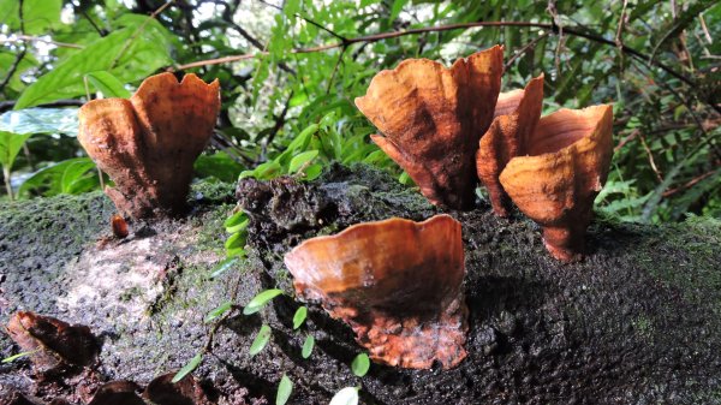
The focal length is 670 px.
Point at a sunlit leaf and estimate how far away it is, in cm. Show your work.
Location: (102, 57)
Edges: (15, 106), (165, 37)
Size in pixels = √((165 - 15)² + (106 - 37)²) = 165 px
Real size ≈ 10.3 cm
Distance = focal length × real size / size in pixels = 670 × 10.3 / 165 = 41.8 cm
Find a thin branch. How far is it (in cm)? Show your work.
Location: (370, 40)
Edges: (179, 65), (550, 25)
Size in pixels = √((550 - 179)² + (65 - 25)²) = 373 px
Real size ≈ 24.6 cm
Distance = focal length × real size / size in pixels = 670 × 24.6 / 373 = 44.2 cm
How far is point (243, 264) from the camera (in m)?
0.24
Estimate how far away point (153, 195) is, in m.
0.26
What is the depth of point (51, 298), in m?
0.25
